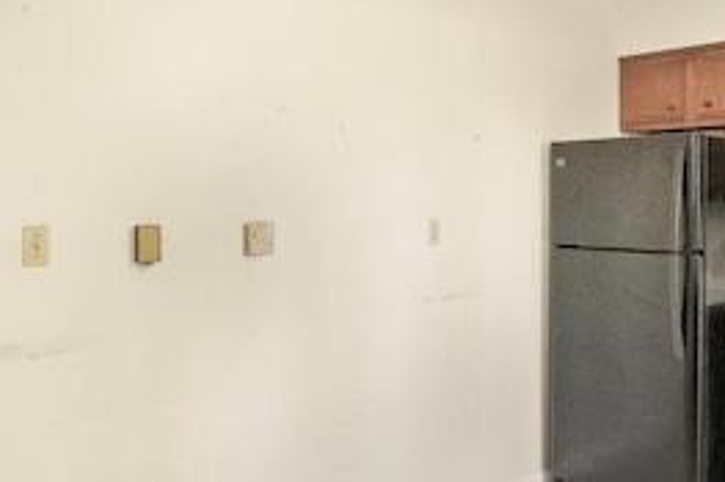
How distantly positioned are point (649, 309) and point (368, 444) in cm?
131

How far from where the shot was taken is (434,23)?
3.43 metres

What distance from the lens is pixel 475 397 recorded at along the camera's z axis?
3596mm

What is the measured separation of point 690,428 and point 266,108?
6.90 ft

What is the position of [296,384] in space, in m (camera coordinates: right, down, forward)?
(-0.22, 0.53, 3.03)

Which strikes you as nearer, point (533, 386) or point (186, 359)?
point (186, 359)

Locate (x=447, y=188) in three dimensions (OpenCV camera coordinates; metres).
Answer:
(0.38, -0.22, 3.49)

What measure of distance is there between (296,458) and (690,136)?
2.03 metres

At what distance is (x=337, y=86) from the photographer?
10.3ft

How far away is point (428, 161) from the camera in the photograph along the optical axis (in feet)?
11.2

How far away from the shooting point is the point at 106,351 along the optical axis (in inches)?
104

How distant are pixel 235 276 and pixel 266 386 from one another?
409mm

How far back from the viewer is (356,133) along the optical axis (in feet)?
10.4

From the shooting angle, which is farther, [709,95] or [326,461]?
[709,95]

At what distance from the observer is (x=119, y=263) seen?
8.71ft

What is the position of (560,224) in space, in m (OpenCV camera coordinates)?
(0.95, -0.08, 3.78)

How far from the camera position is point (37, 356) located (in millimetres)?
2514

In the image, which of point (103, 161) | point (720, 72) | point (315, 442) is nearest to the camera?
point (103, 161)

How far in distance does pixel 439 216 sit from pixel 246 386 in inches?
42.9

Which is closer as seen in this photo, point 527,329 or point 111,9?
point 111,9

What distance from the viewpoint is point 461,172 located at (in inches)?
139

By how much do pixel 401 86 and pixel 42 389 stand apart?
1.70 meters

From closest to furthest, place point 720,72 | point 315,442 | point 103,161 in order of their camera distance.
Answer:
point 103,161, point 315,442, point 720,72
